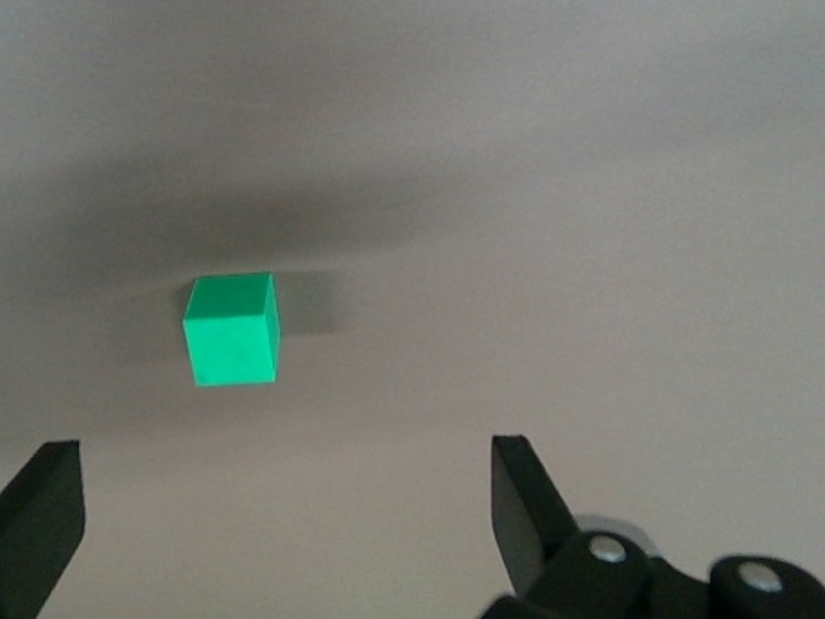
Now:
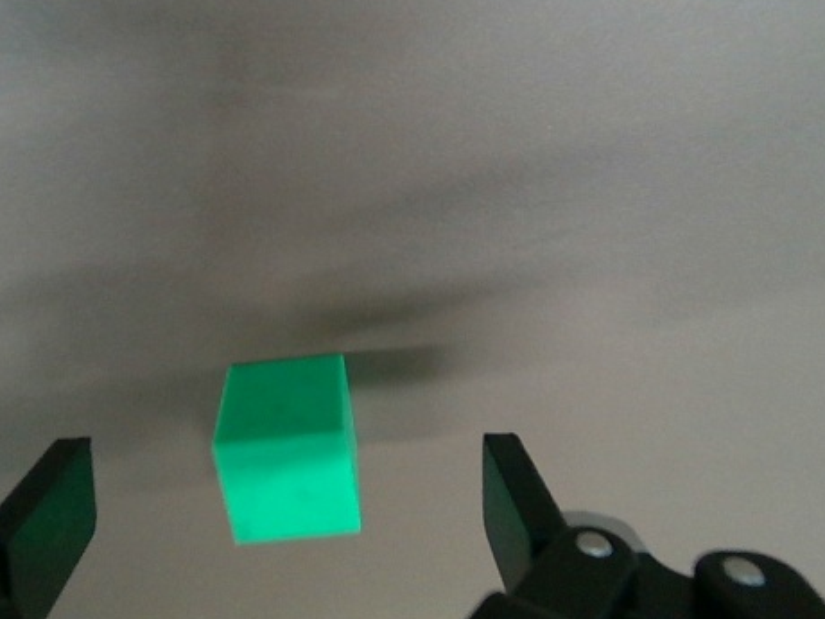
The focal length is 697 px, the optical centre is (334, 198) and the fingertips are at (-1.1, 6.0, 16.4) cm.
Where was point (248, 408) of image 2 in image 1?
[205, 301]
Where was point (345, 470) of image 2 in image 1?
[265, 339]
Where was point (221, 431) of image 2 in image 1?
[188, 313]
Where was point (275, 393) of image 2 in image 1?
[225, 293]
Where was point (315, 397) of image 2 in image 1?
[249, 296]
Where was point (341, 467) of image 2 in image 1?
[263, 337]
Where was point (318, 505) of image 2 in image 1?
[248, 362]
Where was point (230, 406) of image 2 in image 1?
[195, 300]
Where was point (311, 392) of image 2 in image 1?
[247, 292]
